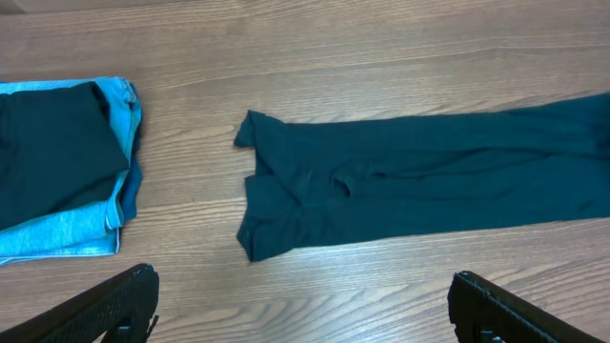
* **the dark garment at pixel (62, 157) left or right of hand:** left
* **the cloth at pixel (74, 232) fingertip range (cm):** 43.7
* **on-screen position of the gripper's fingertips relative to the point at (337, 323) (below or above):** above
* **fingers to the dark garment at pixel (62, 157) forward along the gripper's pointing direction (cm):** 27.8
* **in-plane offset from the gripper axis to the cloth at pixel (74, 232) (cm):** 30.6 left / 17.8 down
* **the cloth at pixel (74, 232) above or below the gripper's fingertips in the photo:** above
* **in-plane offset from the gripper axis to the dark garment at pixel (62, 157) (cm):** 30.2 left / 7.9 down
